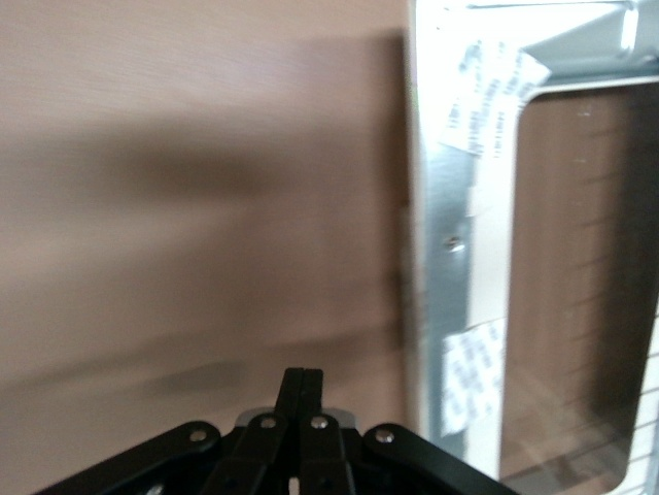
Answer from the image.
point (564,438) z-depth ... 10.3 inches
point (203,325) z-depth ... 6.6 inches
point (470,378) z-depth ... 6.8 inches
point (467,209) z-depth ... 5.9 inches
